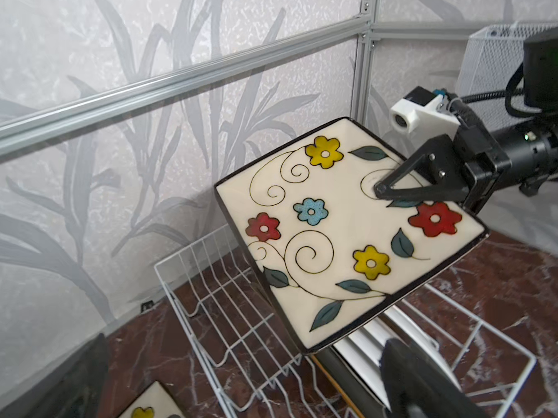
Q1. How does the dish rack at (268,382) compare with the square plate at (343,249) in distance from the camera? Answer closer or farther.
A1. Farther

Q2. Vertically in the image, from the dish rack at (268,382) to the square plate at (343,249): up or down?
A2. Up

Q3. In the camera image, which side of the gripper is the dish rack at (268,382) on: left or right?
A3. Right

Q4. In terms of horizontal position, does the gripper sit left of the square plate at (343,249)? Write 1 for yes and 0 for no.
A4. 1

